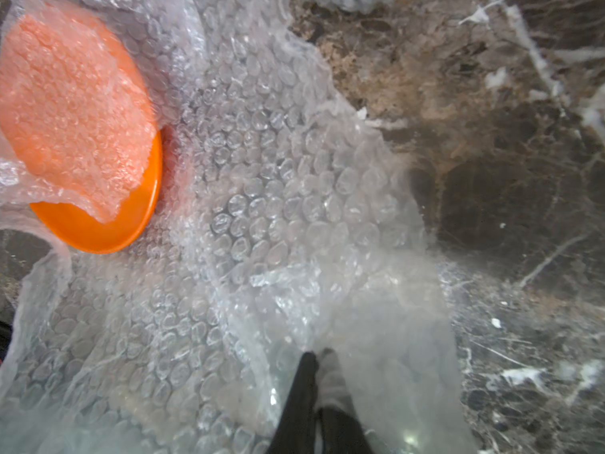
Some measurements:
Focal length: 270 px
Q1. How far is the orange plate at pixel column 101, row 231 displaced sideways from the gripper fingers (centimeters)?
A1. Left 15.9 cm.

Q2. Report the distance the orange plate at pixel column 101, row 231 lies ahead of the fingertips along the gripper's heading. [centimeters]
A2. 10.5 cm.

